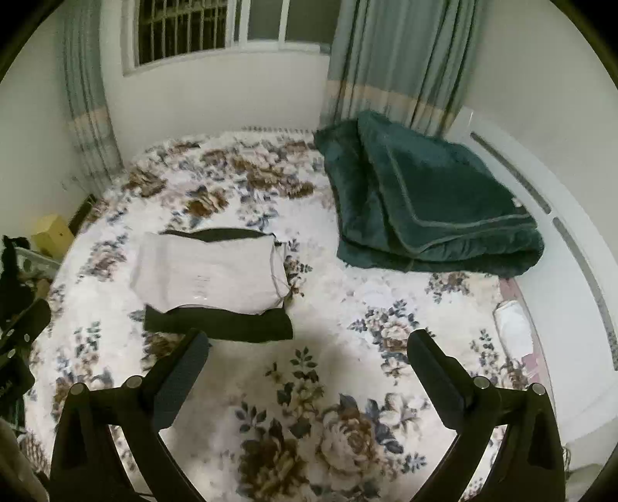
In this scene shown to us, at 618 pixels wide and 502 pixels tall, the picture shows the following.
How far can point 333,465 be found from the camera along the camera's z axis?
38.8cm

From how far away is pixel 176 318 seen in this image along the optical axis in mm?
489
